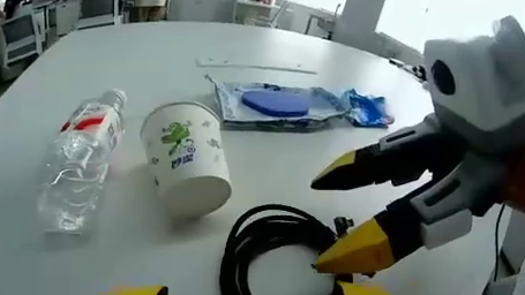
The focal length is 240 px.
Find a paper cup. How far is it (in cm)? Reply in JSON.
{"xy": [180, 134], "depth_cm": 17.6}
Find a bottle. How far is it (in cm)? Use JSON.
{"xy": [77, 157], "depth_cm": 15.3}
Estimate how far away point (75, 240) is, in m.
0.153
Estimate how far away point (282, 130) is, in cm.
31.6
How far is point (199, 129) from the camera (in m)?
0.185
